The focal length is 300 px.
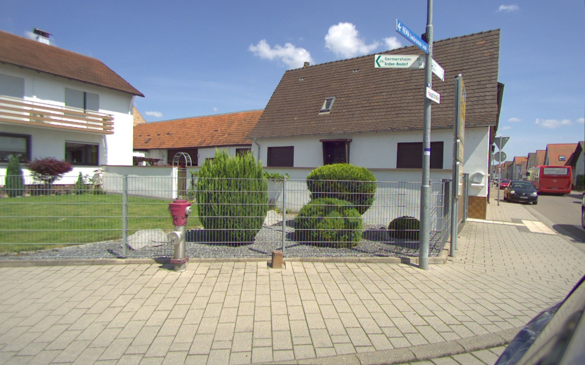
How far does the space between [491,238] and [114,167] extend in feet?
59.5

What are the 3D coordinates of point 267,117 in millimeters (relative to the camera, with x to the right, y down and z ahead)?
(-1239, -3538, 18032)

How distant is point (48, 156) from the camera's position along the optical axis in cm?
1594

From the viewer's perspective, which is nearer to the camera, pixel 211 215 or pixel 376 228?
pixel 211 215

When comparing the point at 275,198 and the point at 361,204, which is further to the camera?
the point at 275,198

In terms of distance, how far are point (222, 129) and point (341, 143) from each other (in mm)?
12222

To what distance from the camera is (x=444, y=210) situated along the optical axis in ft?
17.7

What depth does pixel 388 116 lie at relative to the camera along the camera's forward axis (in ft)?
44.6

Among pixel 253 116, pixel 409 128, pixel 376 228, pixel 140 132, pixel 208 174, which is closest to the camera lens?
pixel 208 174

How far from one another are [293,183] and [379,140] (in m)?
5.31

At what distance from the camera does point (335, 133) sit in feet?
47.7

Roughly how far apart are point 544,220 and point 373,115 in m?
7.63

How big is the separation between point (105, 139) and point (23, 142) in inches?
155

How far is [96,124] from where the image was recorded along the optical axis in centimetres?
1677

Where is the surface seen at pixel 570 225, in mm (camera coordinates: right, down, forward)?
(9293, 1490, 9982)

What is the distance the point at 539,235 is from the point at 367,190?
502cm

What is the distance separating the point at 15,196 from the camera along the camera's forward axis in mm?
13734

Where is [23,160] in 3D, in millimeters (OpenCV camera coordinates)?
(-13241, -884, 15096)

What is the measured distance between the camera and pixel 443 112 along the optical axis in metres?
12.4

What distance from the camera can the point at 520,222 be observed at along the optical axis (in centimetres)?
1038

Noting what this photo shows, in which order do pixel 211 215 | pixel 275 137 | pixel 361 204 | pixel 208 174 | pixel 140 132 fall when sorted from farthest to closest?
pixel 140 132 > pixel 275 137 > pixel 361 204 > pixel 208 174 > pixel 211 215

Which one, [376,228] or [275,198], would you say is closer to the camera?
[376,228]

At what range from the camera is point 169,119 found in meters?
29.9
